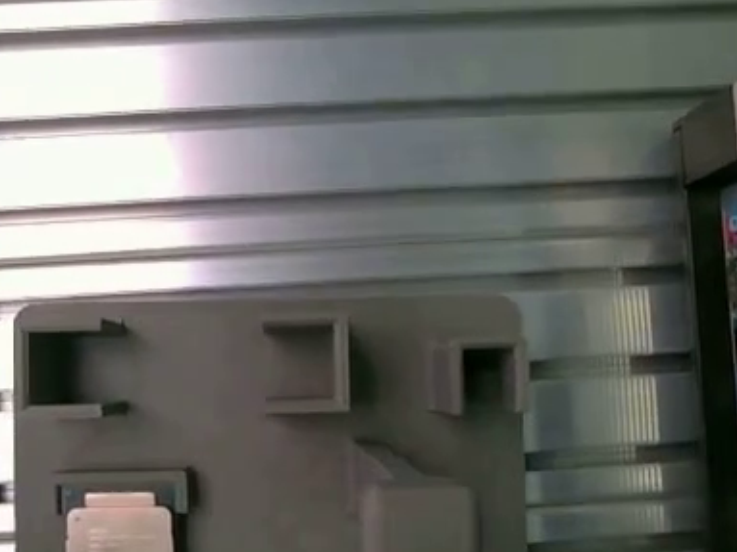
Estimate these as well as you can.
**Question:** Depth reading at the tall post at (416, 524)? (Unit: mm)
**Answer:** 185 mm.

**Question:** Let me know the depth of the surface at (541, 470). (Unit: mm)
**Answer:** 338 mm.

**Question:** How far does the surface at (176, 241) sit from the tall post at (416, 524)? (Unit: mm)
**Answer:** 193 mm.

**Question:** So how far away from us is the tray at (268, 451) in this picture? (Unit: mm)
**Answer:** 319 mm.

**Question:** Which is further into the scene, the surface at (256, 529) or the surface at (695, 64)?
**Answer:** The surface at (695, 64).

**Question:** Tell me how far into the scene the surface at (686, 135) sits, measured from the camera. (Unit: mm)
**Answer:** 339 mm.

**Question:** Please tell me the depth of the surface at (462, 306) as seen from the camera. (Unit: mm)
**Answer:** 337 mm.

